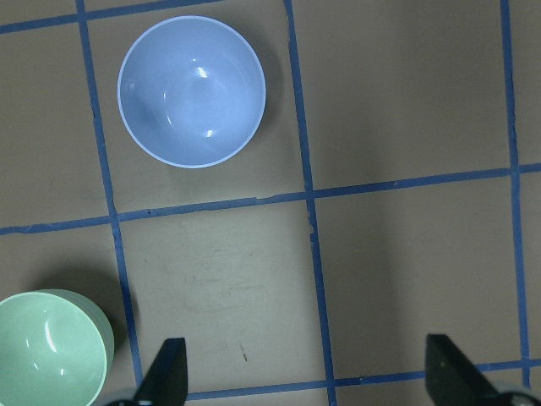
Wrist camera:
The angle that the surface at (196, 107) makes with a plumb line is 87 degrees.
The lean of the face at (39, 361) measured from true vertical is 45 degrees.
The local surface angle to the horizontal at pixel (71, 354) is 24 degrees.
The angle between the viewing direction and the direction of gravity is 10 degrees.
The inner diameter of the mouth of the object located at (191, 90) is 0.132 m.
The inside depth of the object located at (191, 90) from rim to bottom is 0.033 m.
